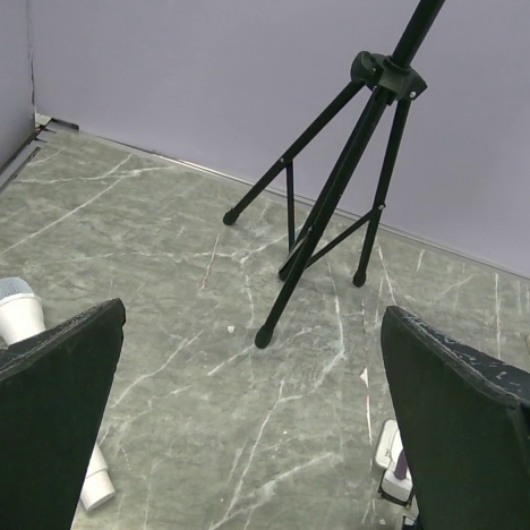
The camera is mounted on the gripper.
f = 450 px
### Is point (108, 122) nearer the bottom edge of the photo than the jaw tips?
no

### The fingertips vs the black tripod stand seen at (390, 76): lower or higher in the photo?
lower

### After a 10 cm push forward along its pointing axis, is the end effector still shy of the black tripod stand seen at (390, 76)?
yes

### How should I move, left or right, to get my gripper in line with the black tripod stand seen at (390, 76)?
right

